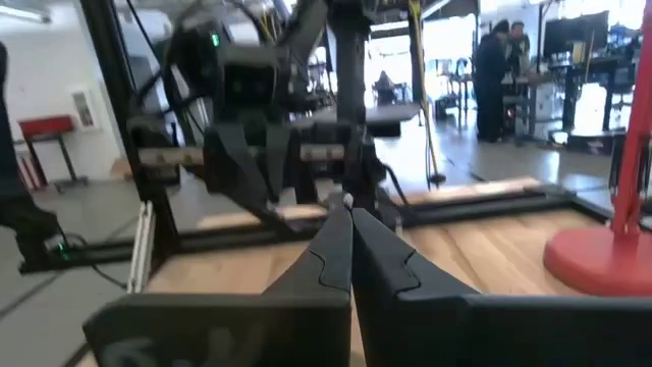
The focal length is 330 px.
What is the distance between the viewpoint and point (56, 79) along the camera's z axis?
438.1 cm

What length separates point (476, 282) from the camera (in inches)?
16.44

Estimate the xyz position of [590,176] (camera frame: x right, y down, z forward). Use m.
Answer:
(2.485, -0.076, 3.033)

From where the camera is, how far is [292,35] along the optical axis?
1.409 feet

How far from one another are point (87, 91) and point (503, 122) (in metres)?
5.783

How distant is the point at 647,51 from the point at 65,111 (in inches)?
226.16

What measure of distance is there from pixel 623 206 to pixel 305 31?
43.4cm

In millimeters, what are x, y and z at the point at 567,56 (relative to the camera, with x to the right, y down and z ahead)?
(2926, -1533, 3898)

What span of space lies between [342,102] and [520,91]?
470.1cm

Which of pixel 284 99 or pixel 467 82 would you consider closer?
pixel 284 99

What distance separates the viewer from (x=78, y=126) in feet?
15.001

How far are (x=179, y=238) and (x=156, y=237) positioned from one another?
0.142 feet

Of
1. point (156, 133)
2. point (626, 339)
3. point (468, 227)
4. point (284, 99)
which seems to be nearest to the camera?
point (626, 339)

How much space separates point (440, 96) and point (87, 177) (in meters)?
5.313

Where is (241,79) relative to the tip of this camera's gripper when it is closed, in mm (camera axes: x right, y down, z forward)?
(-76, -104, 157)

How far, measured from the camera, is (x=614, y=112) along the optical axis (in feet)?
12.161

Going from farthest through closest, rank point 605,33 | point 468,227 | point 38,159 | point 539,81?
point 38,159 > point 539,81 > point 605,33 > point 468,227

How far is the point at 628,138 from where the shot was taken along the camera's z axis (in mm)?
353

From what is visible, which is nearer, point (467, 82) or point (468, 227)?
point (468, 227)

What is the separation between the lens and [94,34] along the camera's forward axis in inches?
18.65

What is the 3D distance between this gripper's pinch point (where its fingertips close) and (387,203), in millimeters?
510

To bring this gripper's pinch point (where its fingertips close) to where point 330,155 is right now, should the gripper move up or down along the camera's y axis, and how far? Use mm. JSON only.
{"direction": "up", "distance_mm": 46}

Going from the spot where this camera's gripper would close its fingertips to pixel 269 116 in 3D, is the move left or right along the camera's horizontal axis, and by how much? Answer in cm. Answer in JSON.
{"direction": "left", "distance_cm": 5.7}

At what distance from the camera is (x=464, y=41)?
14.934 feet

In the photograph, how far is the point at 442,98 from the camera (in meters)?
4.871

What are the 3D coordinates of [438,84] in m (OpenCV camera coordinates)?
(1.703, -1.487, 4.847)

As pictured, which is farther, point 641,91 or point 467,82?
point 467,82
